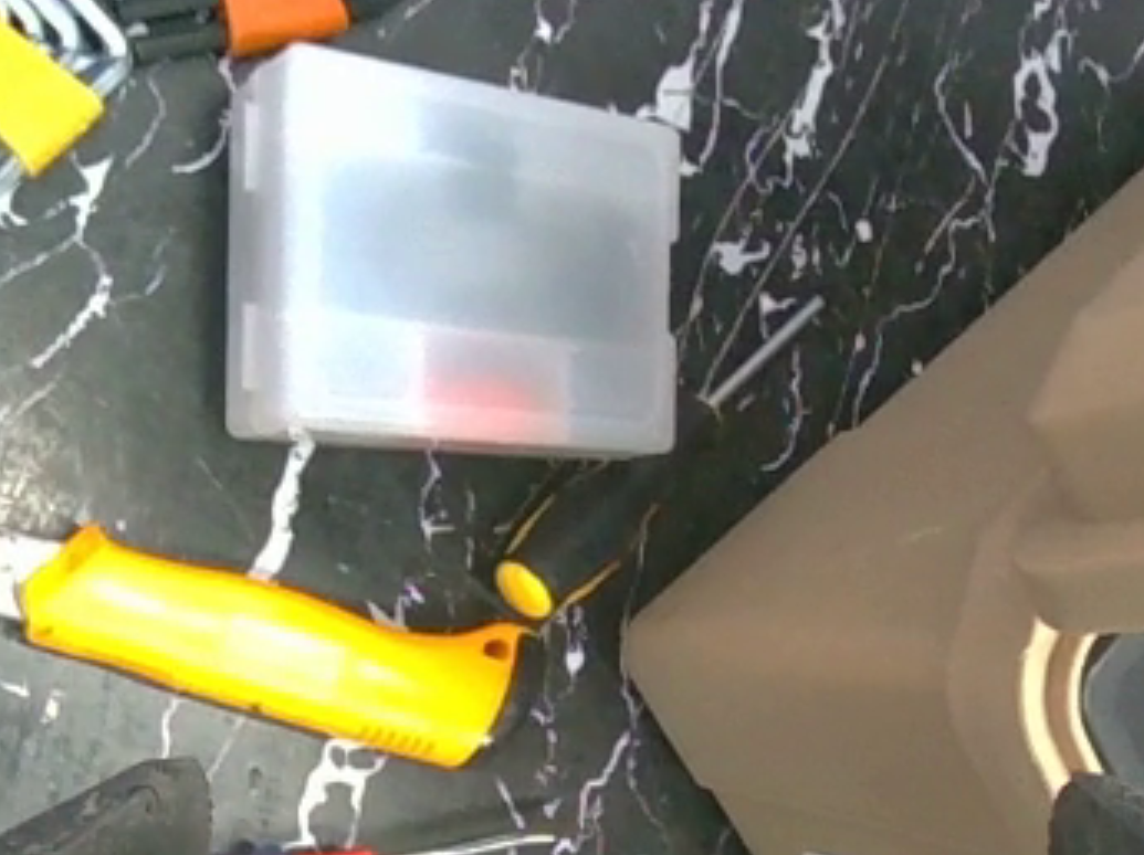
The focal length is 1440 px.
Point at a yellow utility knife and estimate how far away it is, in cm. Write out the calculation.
Location: (217, 631)
Opposite edges: (210, 702), (239, 576)
Apparent span = sqrt((239 - 210)**2 + (702 - 576)**2) = 129 px
Physical span ~ 3.0 cm
Distance from the camera = focal length * physical span / apparent span = 1440 * 3.0 / 129 = 33.5 cm
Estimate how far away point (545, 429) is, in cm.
35.0
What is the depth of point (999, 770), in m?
0.264
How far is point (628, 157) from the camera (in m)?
0.359
